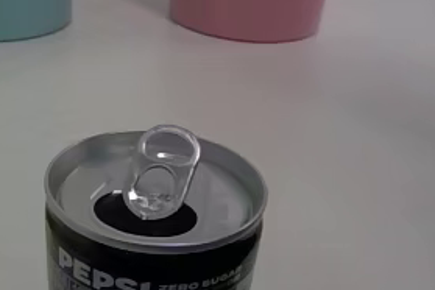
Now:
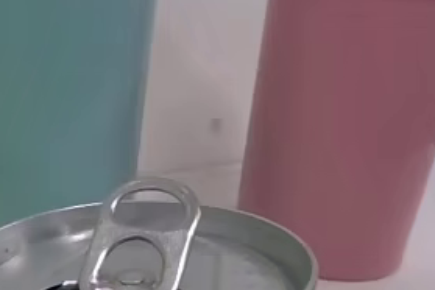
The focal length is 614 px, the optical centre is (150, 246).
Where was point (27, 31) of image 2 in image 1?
out of view
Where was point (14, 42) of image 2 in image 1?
out of view
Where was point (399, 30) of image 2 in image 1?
out of view
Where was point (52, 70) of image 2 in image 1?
out of view
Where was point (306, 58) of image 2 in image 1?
out of view
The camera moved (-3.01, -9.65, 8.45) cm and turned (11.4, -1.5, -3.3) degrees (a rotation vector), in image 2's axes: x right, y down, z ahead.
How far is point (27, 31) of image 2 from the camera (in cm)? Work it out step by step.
In image 1: out of view, so can't triangulate
Depth by eye ≈ 38.1 cm
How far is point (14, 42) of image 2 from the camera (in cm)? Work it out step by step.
In image 1: out of view, so can't triangulate
Depth by eye ≈ 38.4 cm
